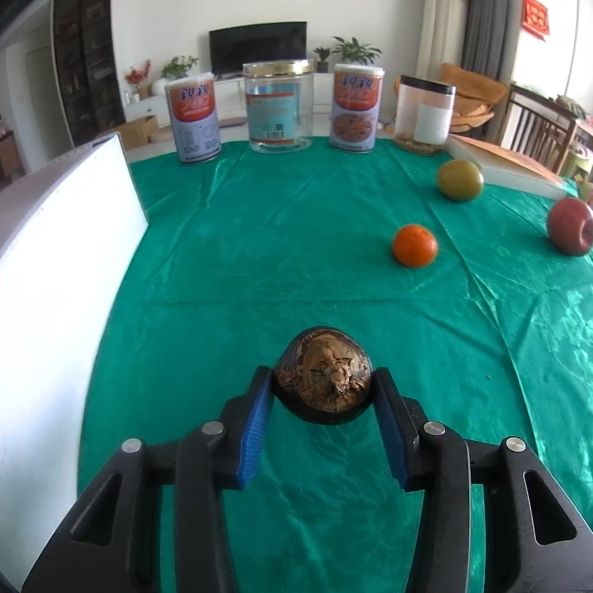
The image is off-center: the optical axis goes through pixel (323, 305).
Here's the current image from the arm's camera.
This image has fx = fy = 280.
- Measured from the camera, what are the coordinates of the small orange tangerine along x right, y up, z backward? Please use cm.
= (6.6, 4.0, -18.7)
